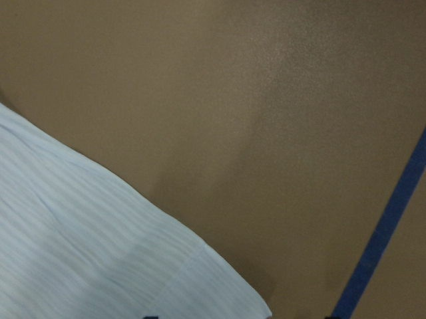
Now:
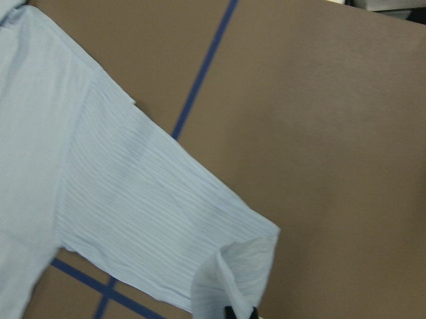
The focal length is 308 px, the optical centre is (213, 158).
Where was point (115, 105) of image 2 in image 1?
out of view
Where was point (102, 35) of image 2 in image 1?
out of view
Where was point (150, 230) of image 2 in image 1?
out of view
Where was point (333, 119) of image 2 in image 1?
out of view
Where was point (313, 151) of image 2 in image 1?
out of view
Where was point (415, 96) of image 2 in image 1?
out of view
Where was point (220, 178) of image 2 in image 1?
out of view
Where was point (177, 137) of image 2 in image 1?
out of view
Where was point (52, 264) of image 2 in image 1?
out of view
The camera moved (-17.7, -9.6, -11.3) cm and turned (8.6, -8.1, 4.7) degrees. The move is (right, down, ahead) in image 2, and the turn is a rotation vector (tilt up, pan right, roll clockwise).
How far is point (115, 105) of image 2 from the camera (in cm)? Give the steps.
Same point in image 1: out of view, so can't triangulate
Depth ≈ 37.6 cm
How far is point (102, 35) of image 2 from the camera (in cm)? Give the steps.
Same point in image 1: out of view, so can't triangulate
Depth ≈ 40.0 cm
